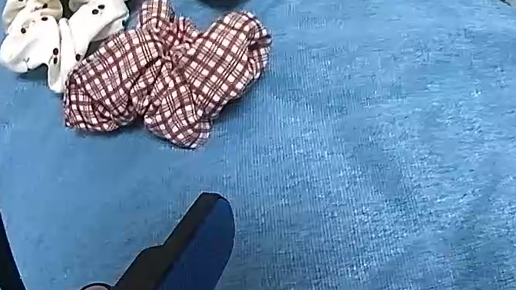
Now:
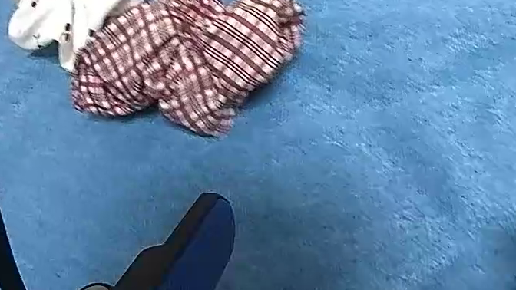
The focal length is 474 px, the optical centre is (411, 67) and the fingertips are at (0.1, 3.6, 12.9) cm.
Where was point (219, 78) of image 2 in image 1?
[197, 95]
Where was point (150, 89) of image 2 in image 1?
[136, 106]
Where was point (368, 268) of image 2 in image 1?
[333, 258]
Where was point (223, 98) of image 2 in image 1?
[201, 113]
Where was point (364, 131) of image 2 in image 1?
[326, 140]
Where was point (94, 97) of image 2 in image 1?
[83, 115]
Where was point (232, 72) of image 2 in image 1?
[208, 89]
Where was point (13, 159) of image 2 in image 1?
[5, 175]
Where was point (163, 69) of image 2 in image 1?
[147, 87]
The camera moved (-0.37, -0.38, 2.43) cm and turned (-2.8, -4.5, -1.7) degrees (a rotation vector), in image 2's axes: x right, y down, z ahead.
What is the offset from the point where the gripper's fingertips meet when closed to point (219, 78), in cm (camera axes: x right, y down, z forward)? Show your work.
Match in image 1: (197, 95)
Lens distortion: too large to triangulate
Depth ≈ 15.4 cm
Right of the camera ≈ -6.6 cm
Down from the camera ≈ 0.4 cm
From the fingertips = (right, down, depth) - fingertips = (-6.6, 0.4, 15.4) - (0.1, 3.6, 12.9) = (-6.7, -3.2, 2.5) cm
Is that point where the fingertips would close? no
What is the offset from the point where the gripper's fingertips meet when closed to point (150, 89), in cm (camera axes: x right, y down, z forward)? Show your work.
Match in image 1: (136, 106)
Lens distortion: too large to triangulate
Depth ≈ 15.0 cm
Right of the camera ≈ -9.3 cm
Down from the camera ≈ 0.8 cm
From the fingertips = (right, down, depth) - fingertips = (-9.3, 0.8, 15.0) - (0.1, 3.6, 12.9) = (-9.4, -2.8, 2.1) cm
Is that point where the fingertips would close? no
